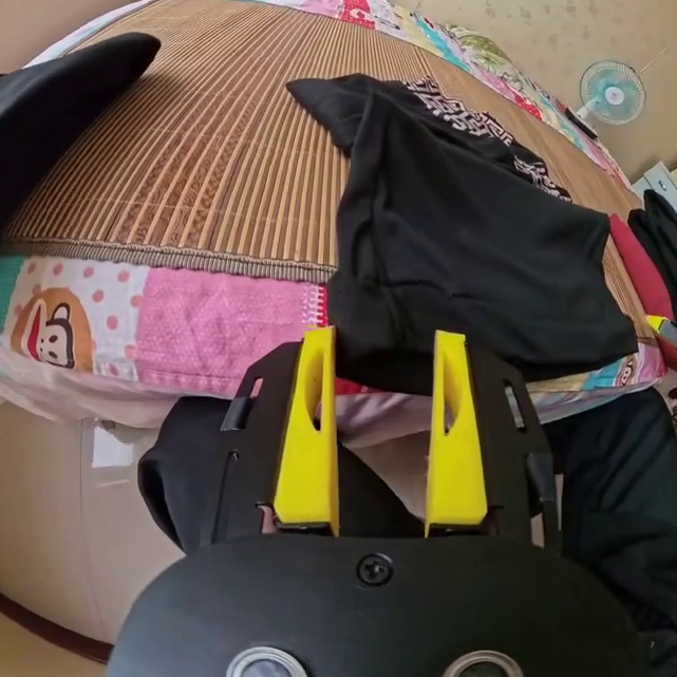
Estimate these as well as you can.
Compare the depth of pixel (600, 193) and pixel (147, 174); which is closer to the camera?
Pixel (147, 174).
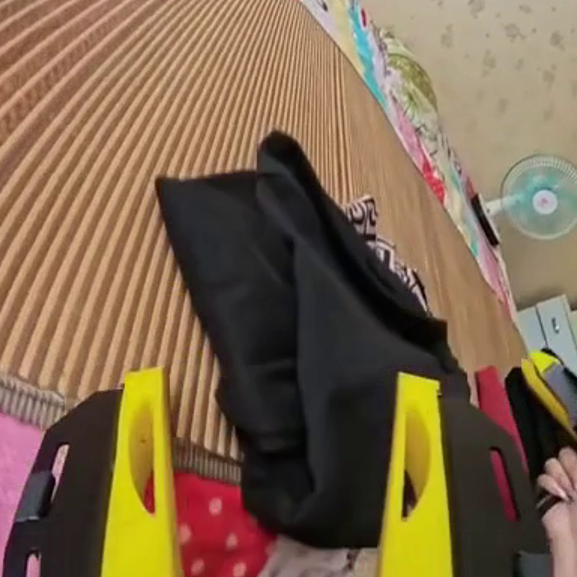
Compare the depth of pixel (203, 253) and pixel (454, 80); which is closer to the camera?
Pixel (203, 253).
